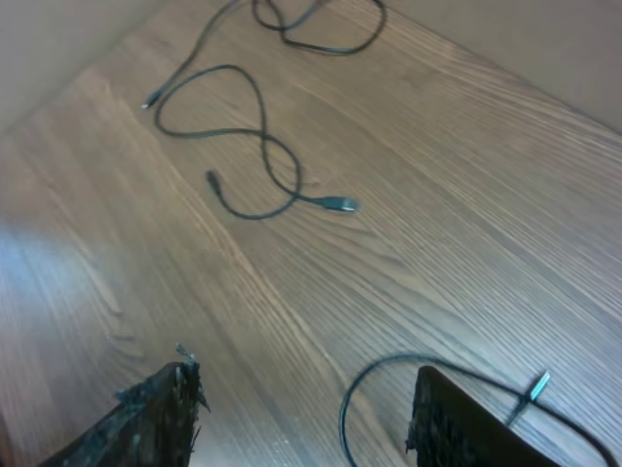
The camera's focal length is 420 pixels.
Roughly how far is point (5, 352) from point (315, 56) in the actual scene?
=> About 57.4 cm
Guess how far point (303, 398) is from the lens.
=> About 41.3 cm
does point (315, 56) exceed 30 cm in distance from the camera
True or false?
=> True
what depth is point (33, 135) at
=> About 70.5 cm
